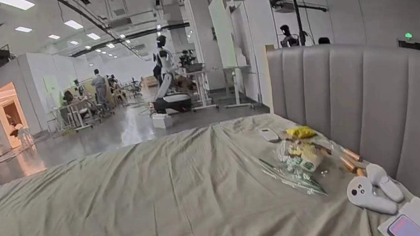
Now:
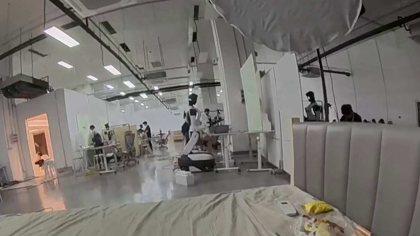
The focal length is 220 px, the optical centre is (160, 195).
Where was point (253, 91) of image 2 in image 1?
[224, 27]
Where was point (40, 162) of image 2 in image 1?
[15, 132]
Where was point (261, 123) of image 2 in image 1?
[235, 58]
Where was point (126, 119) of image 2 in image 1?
[96, 72]
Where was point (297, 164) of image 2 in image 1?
[275, 92]
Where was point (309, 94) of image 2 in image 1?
[284, 28]
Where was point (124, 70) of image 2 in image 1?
[86, 23]
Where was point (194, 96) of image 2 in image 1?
[162, 38]
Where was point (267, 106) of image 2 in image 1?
[240, 41]
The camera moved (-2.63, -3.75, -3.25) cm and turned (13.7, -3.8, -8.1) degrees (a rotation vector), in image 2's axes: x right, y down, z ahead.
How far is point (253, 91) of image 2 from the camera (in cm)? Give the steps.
Match in image 1: (224, 27)
Lens distortion: too large to triangulate
Depth by eye ≈ 357.6 cm
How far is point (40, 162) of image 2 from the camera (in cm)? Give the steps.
Match in image 1: (15, 132)
Lens distortion: too large to triangulate
Depth by eye ≈ 703.1 cm
